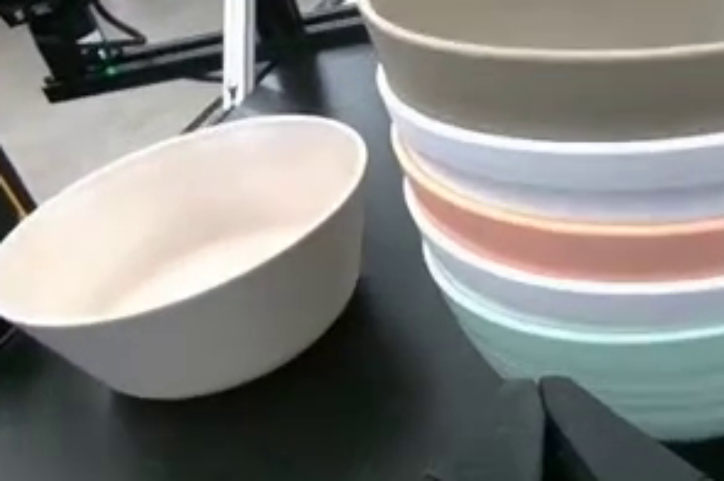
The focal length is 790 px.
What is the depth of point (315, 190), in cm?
38.9
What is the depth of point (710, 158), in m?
0.15
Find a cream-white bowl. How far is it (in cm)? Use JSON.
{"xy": [173, 273], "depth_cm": 40.9}
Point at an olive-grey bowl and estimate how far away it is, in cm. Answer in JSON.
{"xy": [681, 13], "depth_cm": 26.6}
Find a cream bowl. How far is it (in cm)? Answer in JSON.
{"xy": [582, 305], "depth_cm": 18.7}
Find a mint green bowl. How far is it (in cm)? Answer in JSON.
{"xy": [695, 384], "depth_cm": 19.3}
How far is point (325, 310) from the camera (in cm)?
33.2
